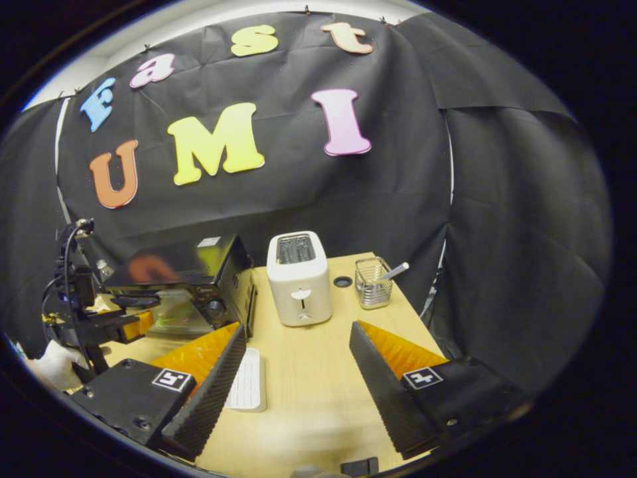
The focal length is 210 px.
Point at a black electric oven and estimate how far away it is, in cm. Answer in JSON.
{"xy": [180, 285], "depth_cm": 33.6}
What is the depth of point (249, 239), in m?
0.77
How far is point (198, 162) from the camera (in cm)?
67.2
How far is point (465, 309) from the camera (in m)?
0.62
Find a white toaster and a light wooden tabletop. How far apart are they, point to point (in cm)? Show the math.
White toaster: pixel (298, 279), depth ≈ 38.4 cm
Light wooden tabletop: pixel (320, 372), depth ≈ 31.8 cm
Gap across the image ≈ 19.2 cm
Depth gap = 38.4 - 31.8 = 6.6 cm
Total distance = √(gap across the image² + depth gap²) = √(19.2² + 6.6²) = 20.3 cm
